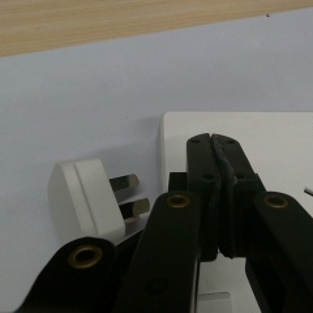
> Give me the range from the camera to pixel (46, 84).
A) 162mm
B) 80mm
A
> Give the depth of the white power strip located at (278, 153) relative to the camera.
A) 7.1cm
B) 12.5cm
B
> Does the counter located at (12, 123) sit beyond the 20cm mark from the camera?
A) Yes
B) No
B
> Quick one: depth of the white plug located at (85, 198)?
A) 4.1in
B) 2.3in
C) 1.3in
A
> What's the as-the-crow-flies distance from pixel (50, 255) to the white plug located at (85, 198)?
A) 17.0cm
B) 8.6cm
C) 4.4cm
C
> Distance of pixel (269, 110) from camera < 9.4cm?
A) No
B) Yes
A
